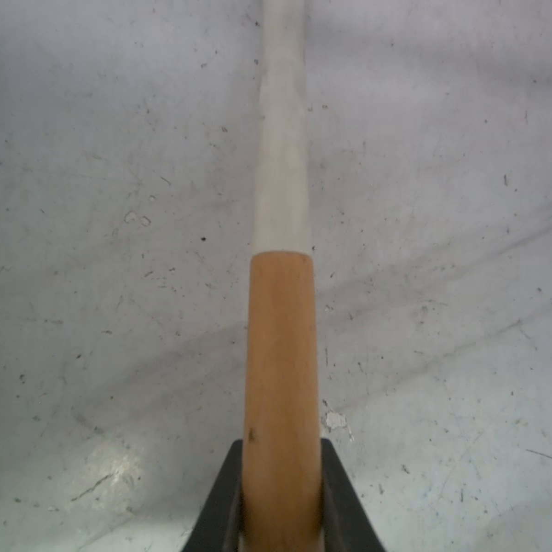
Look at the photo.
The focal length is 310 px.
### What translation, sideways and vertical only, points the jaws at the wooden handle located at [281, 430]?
right by 0.2 cm, up by 2.3 cm

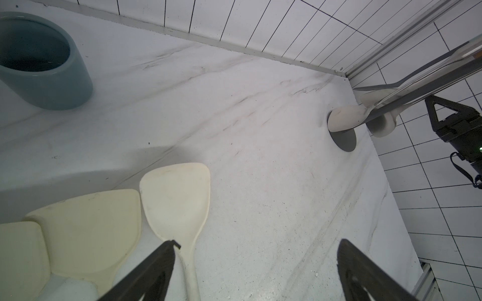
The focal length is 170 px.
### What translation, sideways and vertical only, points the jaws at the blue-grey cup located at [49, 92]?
left by 22.1 cm, up by 5.8 cm

